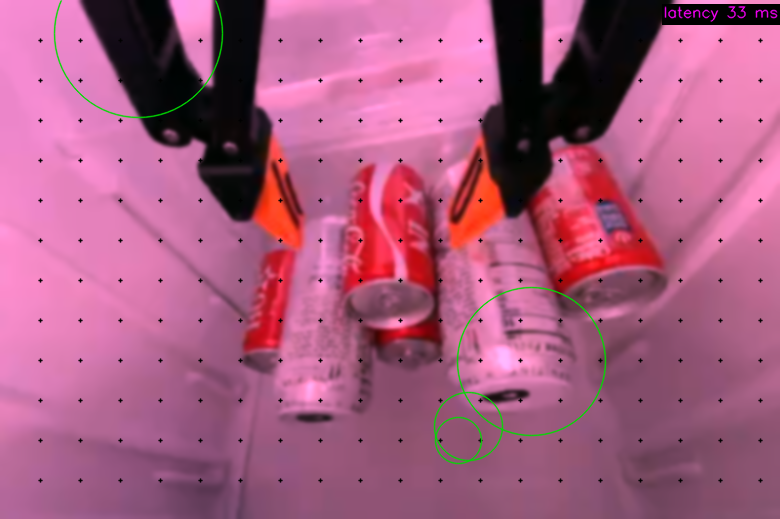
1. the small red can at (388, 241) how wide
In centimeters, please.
5.2 centimeters
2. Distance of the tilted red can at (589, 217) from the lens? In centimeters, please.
18.6 centimeters
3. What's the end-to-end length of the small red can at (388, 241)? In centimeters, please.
10.9 centimeters
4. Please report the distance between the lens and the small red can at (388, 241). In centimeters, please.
19.1 centimeters
